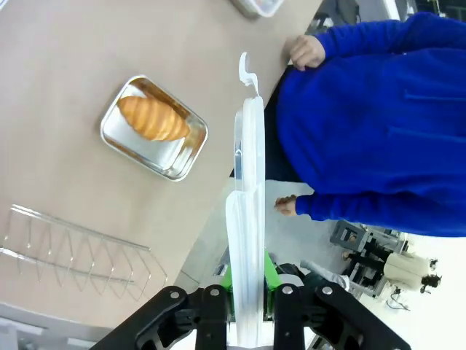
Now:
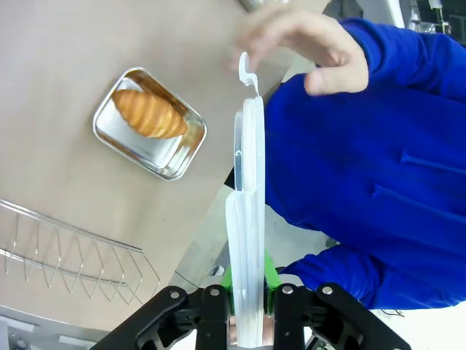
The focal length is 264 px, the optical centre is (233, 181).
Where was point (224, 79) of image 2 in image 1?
[223, 82]
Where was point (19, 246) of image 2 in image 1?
[32, 248]
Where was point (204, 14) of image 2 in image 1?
[201, 20]
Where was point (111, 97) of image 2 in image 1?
[117, 103]
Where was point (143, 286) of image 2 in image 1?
[151, 283]
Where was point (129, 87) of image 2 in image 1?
[133, 94]
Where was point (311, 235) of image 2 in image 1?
[315, 231]
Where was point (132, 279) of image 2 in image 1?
[140, 277]
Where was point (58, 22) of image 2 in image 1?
[62, 33]
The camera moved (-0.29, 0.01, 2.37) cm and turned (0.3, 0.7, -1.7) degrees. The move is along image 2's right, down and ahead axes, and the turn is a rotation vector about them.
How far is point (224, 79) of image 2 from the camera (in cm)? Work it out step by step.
Same point in image 1: (223, 82)
Lens distortion: too large to triangulate
Depth by eye ≈ 52.3 cm
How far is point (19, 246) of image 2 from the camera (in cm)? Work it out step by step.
Same point in image 1: (32, 248)
Lens distortion: too large to triangulate
Depth by eye ≈ 33.4 cm
